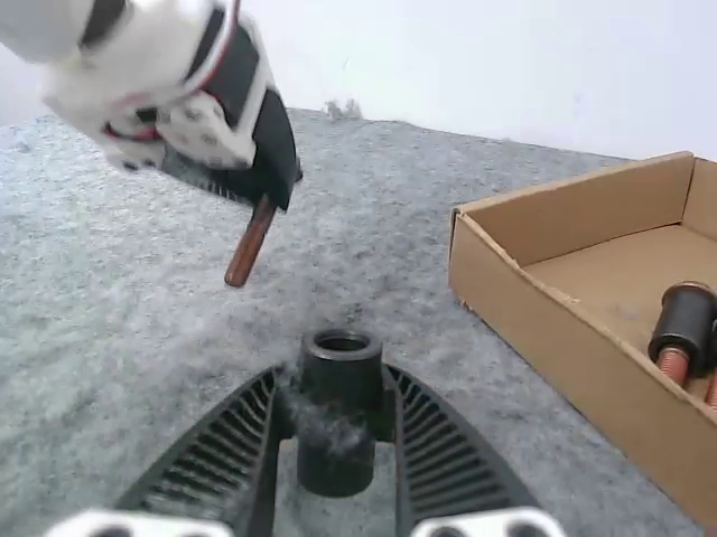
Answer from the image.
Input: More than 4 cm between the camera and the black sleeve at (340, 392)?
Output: yes
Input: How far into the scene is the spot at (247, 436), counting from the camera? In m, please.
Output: 0.095 m
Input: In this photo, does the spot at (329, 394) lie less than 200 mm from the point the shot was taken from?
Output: yes
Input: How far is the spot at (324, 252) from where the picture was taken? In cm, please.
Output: 28.1 cm
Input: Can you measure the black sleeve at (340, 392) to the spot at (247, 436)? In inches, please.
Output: 0.8 in
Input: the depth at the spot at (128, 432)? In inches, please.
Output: 7.1 in
